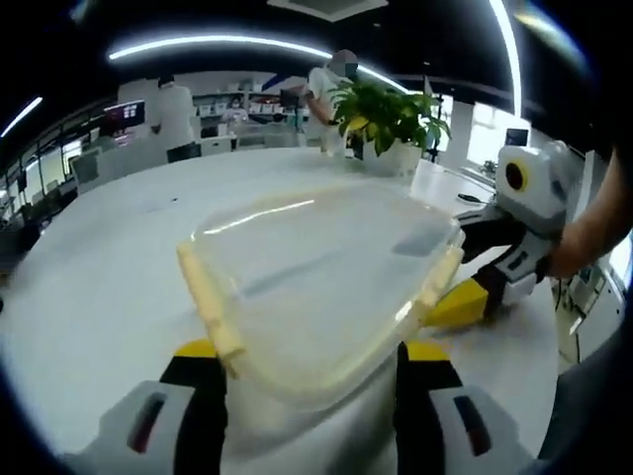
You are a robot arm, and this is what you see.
Point <192, 139> sits 1.81 m from the camera.
From where the picture was taken, point <227, 412> is about 0.08 m away.
From the viewpoint of this photo, point <442, 92> is 3.69 m away.
Relative to point <255, 137>, point <255, 110> is further back by 1.94 m.
Relative to the camera, point <409, 77> sits at a depth of 3.61 m.
The distance separating point <255, 110> and point <293, 78> is roughly 1.45 m.
The camera is separated from point <293, 78> by 4.40 m.
The distance of point <227, 412> from point <192, 139> is about 2.50 m.
